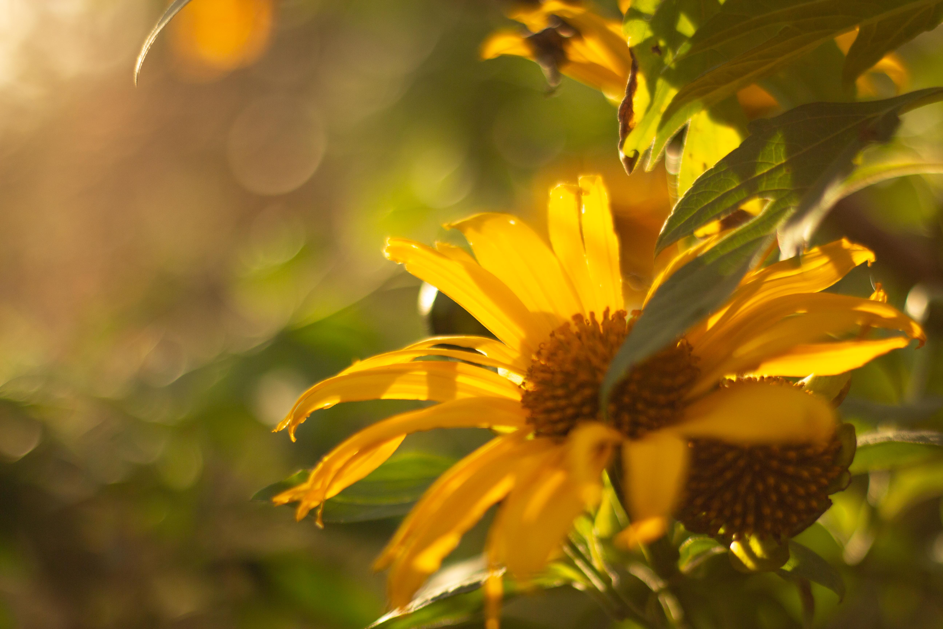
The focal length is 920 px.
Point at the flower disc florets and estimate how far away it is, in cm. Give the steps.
Position in the image: (586, 372)
Endpoints: (525, 377), (693, 381)
Size in the image = √((693 - 525)² + (381 - 377)²) = 168 px
True size ≈ 2.9 cm
Depth = focal length · true size / size in the image = 920 · 2.9 / 168 = 15.9 cm
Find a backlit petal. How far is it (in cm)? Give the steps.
Position in the image: (390, 431)
Endpoints: (273, 501), (515, 401)
Size in the image = √((515 - 273)² + (501 - 401)²) = 262 px
True size ≈ 4.1 cm
Depth = focal length · true size / size in the image = 920 · 4.1 / 262 = 14.4 cm
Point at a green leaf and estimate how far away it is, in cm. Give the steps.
Position in the image: (375, 489)
Endpoints: (253, 499), (451, 465)
Size in the image = √((451 - 253)² + (499 - 465)²) = 201 px
True size ≈ 3.9 cm
Depth = focal length · true size / size in the image = 920 · 3.9 / 201 = 17.9 cm
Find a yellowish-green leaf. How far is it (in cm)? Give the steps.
Position in the image: (710, 140)
Endpoints: (678, 195), (737, 103)
Size in the image = √((737 - 678)² + (195 - 103)²) = 109 px
True size ≈ 2.0 cm
Depth = focal length · true size / size in the image = 920 · 2.0 / 109 = 16.9 cm
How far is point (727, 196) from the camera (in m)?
0.137
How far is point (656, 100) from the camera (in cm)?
14.7
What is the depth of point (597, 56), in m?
0.177
